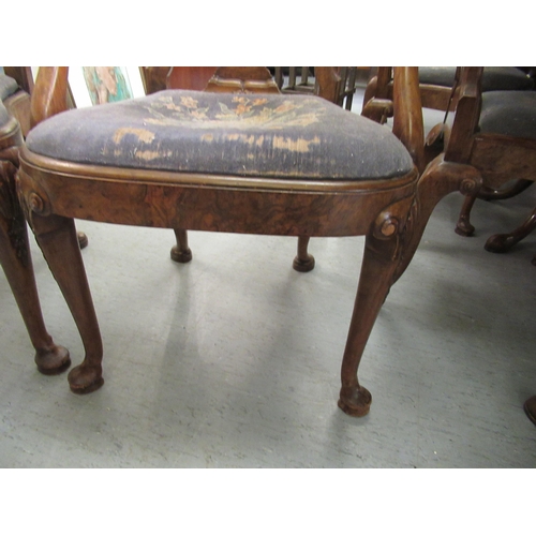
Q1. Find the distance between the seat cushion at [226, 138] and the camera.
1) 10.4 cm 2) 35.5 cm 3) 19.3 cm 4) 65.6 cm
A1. 4)

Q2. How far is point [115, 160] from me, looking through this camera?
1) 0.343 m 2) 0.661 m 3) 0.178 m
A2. 2)

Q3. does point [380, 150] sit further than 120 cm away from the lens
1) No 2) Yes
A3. 1)

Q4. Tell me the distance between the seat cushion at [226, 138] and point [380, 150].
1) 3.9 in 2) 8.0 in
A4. 2)

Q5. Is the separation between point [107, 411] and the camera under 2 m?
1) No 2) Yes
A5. 2)

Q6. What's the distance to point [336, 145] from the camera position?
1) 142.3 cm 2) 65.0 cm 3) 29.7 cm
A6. 2)

